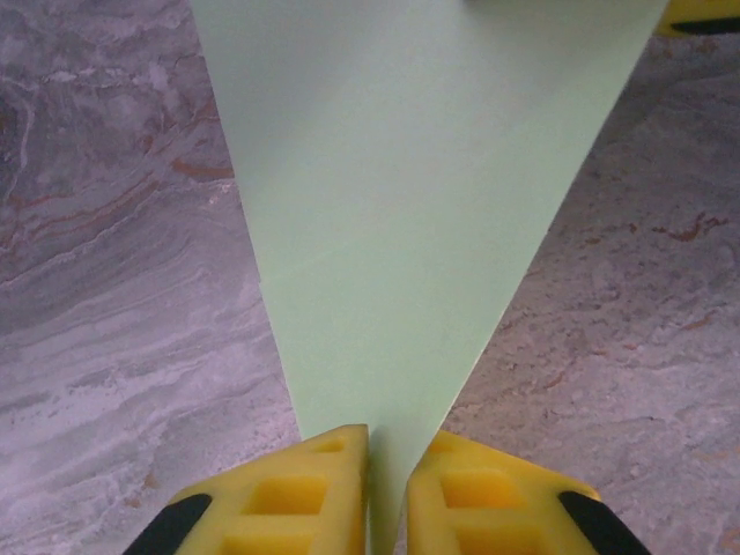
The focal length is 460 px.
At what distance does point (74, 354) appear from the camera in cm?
12.8

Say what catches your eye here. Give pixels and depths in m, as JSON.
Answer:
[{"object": "sheet", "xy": [405, 208], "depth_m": 0.109}]

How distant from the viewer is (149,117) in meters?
0.13

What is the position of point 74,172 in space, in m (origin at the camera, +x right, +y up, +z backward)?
(-0.089, 0.031, -0.133)

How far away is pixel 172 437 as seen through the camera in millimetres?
121

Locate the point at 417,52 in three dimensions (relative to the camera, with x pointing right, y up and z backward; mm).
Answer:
(11, 58, -117)

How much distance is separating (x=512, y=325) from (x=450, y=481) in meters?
0.05

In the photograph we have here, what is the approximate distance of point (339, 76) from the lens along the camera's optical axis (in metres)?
0.12

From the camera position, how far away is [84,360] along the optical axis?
0.418ft

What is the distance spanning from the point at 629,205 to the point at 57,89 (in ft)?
0.54

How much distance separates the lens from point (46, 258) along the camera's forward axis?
0.13 meters

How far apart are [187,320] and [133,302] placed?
0.69 inches

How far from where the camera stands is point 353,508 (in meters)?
0.06

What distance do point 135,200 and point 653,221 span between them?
0.450ft

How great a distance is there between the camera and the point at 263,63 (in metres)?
0.12
